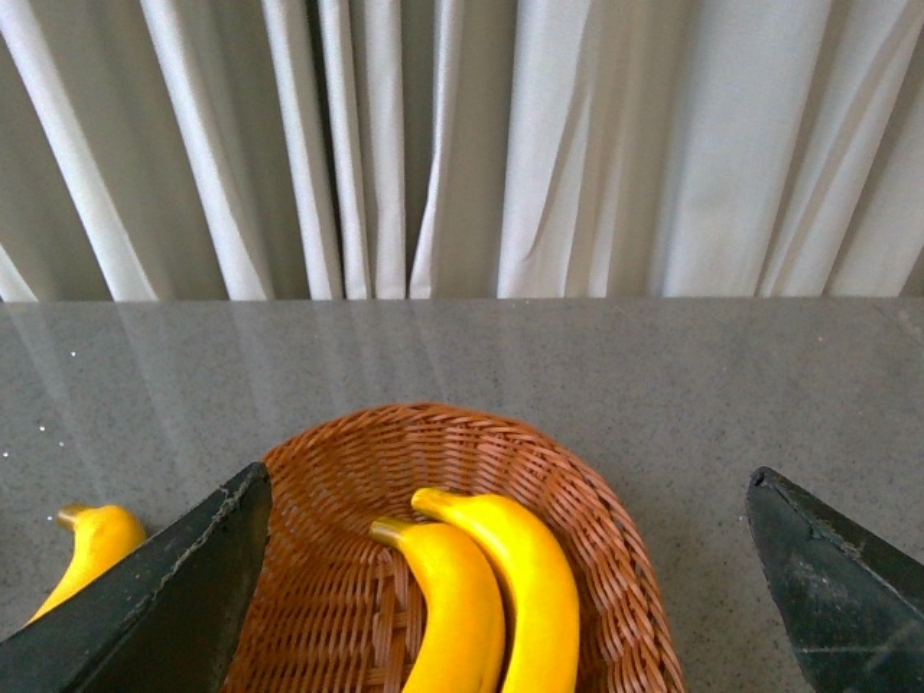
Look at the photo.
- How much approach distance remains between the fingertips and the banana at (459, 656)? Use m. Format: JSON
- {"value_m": 0.072}
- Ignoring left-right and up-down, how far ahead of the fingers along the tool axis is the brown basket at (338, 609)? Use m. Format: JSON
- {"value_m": 0.123}
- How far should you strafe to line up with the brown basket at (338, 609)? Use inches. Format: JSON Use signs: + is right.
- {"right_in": -3.0}
